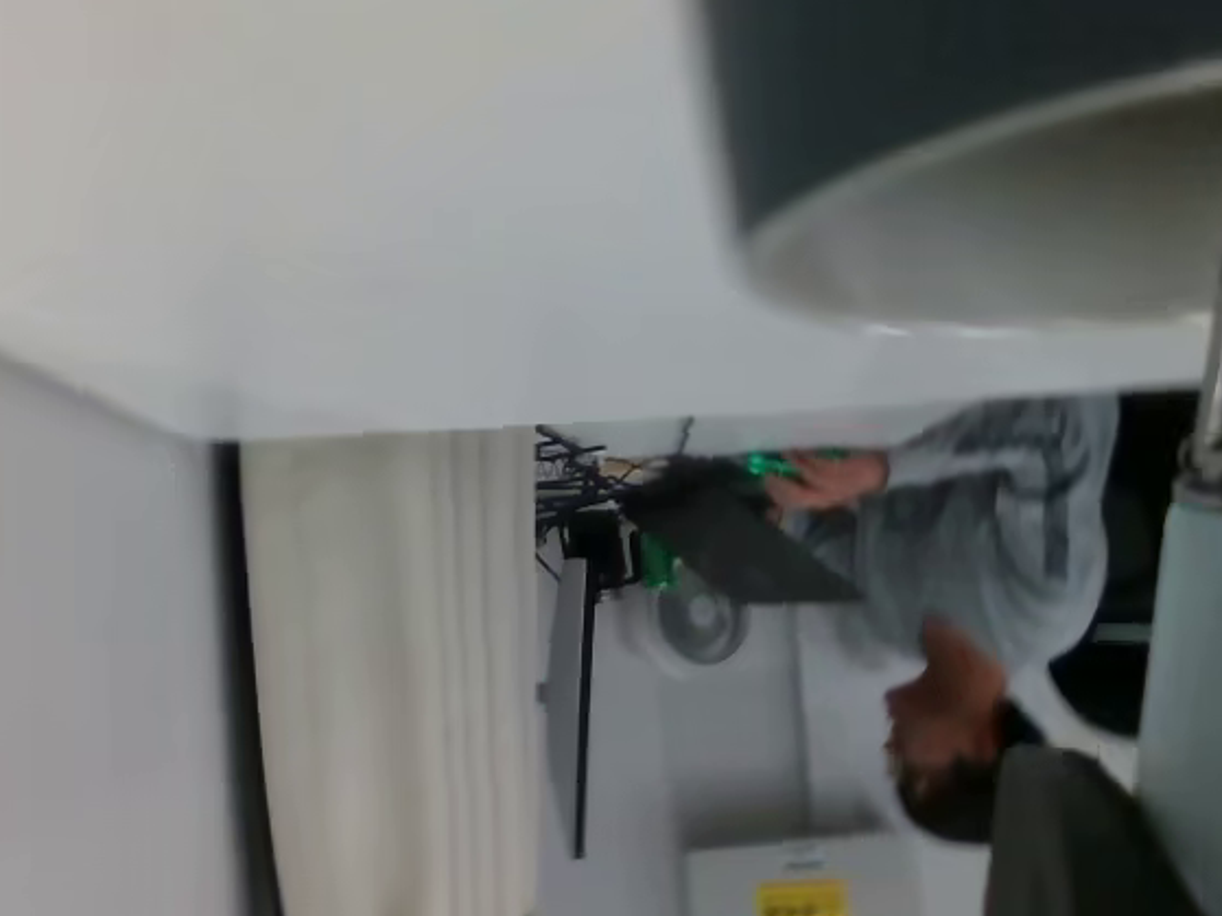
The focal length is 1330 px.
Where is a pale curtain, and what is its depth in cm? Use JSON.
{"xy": [392, 709], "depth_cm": 80.8}
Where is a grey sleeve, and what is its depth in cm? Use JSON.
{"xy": [971, 536], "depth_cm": 187.6}
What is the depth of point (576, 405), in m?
0.717
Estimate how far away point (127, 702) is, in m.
0.653
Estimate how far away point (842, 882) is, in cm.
300.9
